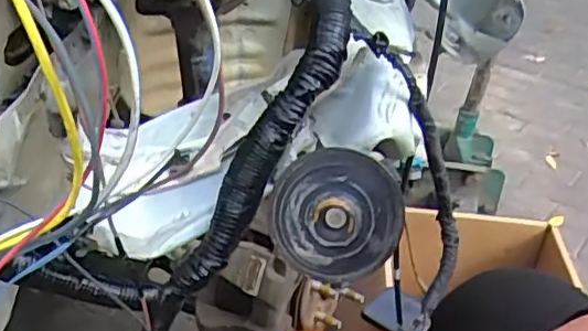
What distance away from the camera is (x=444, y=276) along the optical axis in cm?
52.9

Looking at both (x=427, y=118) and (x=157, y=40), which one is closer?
(x=427, y=118)

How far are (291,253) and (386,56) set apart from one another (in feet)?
0.46

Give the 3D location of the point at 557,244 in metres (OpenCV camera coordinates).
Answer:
(0.465, 0.140, 1.255)

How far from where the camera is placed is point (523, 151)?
2007 millimetres

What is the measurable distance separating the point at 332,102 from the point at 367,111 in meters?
0.03

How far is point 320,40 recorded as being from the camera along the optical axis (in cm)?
42.4

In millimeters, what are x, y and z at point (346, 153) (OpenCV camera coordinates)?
(30, -6, 395)

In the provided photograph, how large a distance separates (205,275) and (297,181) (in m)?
0.09

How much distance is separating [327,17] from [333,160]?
9.5 cm

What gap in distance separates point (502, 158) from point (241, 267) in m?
1.33

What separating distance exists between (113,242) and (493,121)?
192.5cm

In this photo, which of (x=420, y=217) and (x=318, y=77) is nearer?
(x=318, y=77)

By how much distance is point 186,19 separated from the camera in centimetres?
75.2

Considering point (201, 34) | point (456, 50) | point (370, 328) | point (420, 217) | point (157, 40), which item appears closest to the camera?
point (456, 50)

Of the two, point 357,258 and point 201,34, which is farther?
point 201,34

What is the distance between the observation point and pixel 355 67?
46.8 cm

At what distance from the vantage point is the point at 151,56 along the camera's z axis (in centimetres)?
106.5

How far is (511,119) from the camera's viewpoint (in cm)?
223.2

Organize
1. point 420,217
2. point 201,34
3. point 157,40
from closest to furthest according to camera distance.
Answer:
point 201,34, point 157,40, point 420,217

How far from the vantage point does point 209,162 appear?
1.520ft

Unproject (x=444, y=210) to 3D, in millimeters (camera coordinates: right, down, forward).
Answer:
(110, 33, 516)

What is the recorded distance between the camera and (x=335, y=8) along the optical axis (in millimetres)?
439
